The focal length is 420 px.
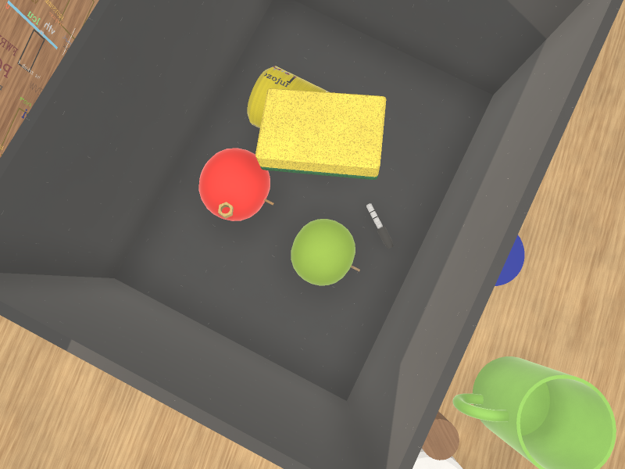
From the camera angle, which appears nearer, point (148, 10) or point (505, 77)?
point (148, 10)

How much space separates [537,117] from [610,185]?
261 mm

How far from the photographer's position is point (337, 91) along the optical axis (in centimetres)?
49.0

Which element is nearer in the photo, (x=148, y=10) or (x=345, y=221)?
(x=148, y=10)

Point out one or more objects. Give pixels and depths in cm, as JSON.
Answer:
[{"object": "sponge", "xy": [322, 134], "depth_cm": 37.7}, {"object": "plug", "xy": [380, 227], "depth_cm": 46.0}, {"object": "mug", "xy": [548, 415], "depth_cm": 44.2}]

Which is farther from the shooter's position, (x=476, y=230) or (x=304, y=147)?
(x=304, y=147)

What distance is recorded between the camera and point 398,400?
0.945 ft

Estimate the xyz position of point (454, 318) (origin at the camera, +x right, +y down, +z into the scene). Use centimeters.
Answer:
(8.9, 5.3, 26.3)

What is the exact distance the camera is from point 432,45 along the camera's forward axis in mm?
462

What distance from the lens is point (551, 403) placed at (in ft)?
1.456

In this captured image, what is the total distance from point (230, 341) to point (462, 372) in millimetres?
252

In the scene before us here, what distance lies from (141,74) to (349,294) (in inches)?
11.46

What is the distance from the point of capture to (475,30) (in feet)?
1.348

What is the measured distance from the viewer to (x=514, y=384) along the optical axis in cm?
38.2

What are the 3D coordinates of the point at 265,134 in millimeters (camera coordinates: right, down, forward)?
(-43, -91, 381)

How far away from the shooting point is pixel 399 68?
0.494 m

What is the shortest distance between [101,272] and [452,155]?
402mm

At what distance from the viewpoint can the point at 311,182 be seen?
47.6cm
